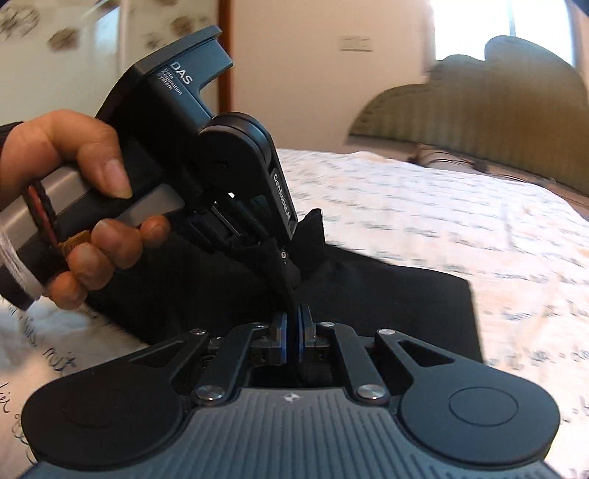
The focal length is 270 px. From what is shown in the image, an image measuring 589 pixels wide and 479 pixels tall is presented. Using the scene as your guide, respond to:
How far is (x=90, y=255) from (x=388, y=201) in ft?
1.383

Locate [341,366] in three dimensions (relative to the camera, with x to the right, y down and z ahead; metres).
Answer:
(0.014, 0.032, 0.071)

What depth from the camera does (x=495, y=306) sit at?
0.713ft

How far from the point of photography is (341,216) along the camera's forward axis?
0.381 m

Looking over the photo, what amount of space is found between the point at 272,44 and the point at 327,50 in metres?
0.334

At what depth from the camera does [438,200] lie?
1.468ft

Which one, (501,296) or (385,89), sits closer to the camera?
(501,296)

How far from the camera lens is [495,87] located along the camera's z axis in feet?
3.130

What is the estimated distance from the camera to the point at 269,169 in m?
0.162

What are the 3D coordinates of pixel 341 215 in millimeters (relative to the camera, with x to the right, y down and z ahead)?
(70, -48, 384)

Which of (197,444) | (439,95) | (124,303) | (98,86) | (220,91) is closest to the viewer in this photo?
(197,444)

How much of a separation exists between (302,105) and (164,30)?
0.876m

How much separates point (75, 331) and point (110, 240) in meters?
0.129

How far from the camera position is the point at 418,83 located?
1.151 meters

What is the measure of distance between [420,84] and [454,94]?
0.192 m

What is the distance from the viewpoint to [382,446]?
1.55 inches

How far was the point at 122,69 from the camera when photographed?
2.443 ft

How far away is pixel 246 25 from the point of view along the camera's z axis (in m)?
1.256

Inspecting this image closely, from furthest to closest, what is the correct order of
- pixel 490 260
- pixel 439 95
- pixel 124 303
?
pixel 439 95
pixel 490 260
pixel 124 303

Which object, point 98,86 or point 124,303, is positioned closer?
point 124,303

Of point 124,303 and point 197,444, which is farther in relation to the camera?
point 124,303

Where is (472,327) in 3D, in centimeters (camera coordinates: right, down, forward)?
(14.3, 6.2, 17.9)

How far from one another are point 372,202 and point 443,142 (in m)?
1.142
